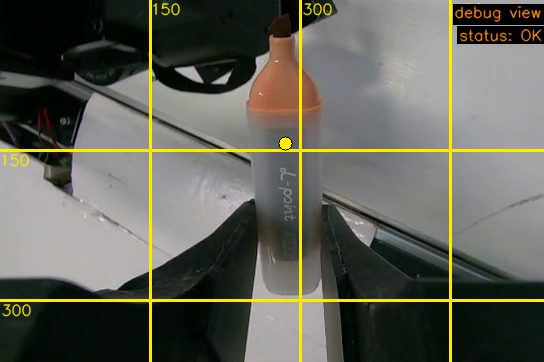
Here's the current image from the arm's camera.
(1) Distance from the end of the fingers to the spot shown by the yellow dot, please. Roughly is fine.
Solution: 38 mm
